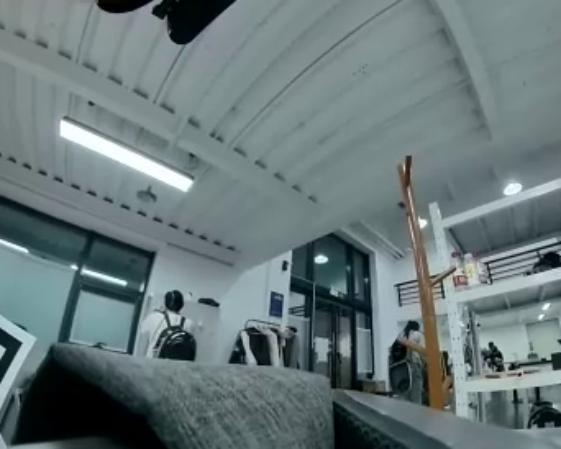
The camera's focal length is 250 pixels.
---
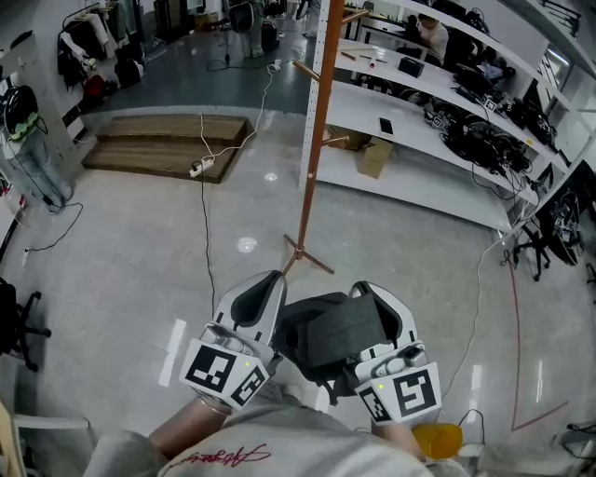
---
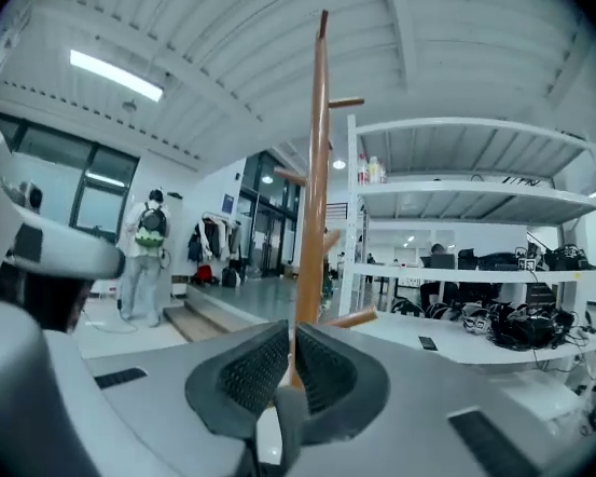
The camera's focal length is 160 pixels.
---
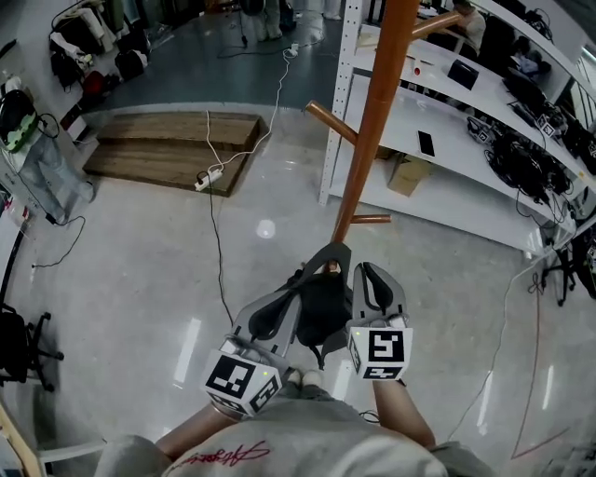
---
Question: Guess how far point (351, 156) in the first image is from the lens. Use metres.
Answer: 2.21 m

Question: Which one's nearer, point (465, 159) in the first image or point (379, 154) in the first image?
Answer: Point (465, 159) in the first image

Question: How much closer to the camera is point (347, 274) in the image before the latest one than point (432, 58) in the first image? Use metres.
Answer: 0.58 m

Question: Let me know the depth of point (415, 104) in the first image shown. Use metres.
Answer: 1.66 m

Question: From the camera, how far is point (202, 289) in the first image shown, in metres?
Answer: 3.56 m

